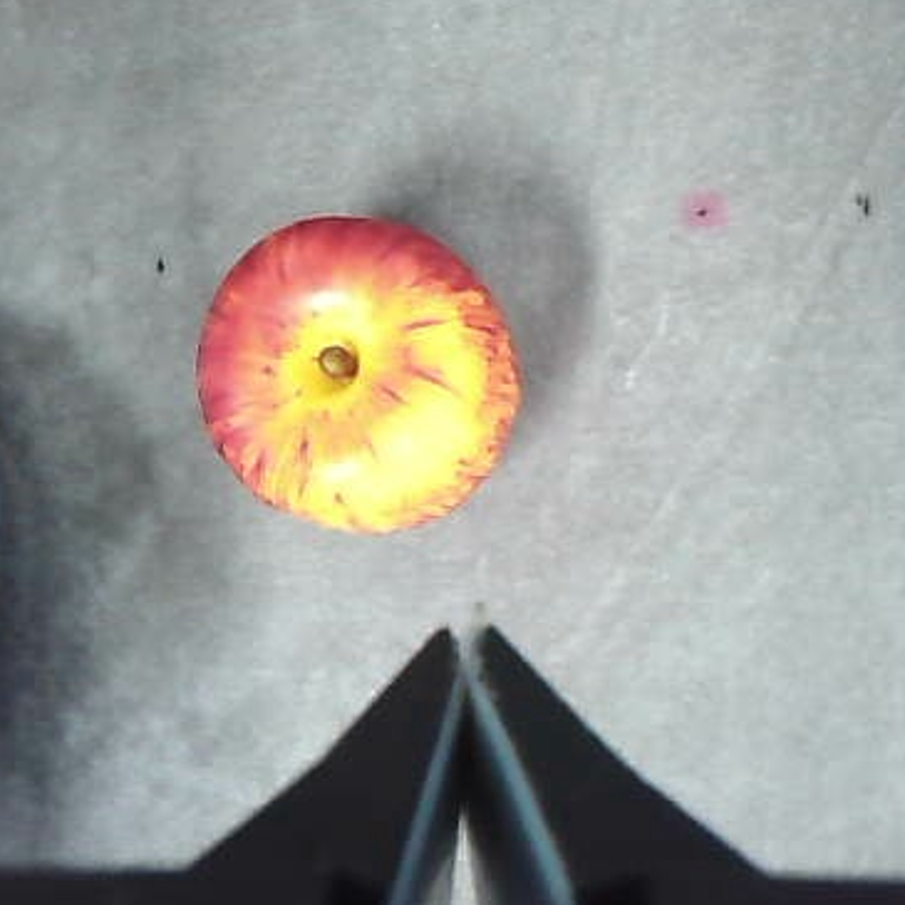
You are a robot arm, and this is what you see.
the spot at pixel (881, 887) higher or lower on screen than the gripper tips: lower
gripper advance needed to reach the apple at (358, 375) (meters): 0.122
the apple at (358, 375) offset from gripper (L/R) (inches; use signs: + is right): -1.0
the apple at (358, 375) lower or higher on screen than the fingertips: higher
